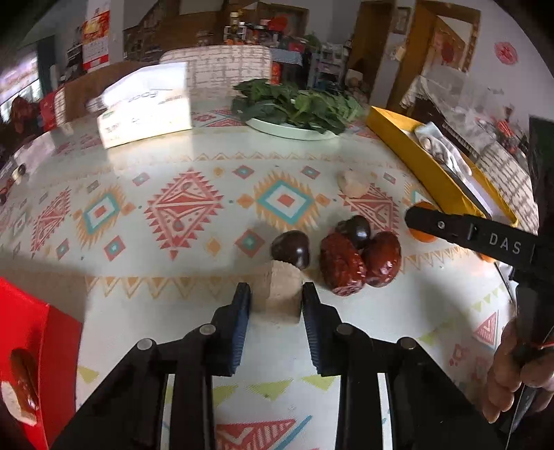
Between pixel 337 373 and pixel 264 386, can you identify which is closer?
pixel 337 373

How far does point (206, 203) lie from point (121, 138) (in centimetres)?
19.6

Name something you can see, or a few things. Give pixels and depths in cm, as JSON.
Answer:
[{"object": "tablecloth", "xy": [163, 152], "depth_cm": 22.2}]

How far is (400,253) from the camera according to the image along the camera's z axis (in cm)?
13.4

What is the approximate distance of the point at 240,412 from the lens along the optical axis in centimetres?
8.3

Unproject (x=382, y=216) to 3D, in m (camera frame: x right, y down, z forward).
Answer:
(0.105, -0.016, 0.192)

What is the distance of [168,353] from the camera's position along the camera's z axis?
63 mm

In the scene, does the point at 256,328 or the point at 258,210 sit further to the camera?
the point at 258,210

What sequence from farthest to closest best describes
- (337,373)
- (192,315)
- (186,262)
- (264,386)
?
(186,262), (192,315), (264,386), (337,373)

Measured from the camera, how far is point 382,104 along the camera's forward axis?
2.19 meters

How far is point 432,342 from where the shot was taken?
114 millimetres

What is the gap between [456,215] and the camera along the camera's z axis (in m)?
0.10

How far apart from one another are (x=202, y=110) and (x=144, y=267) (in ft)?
1.03

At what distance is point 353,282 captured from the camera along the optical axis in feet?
0.39

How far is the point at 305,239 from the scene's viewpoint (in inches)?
5.35

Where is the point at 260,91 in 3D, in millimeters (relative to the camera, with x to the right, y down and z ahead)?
(-24, -214, 269)

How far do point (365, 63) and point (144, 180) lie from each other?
12.081ft

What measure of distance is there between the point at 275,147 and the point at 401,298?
214 millimetres
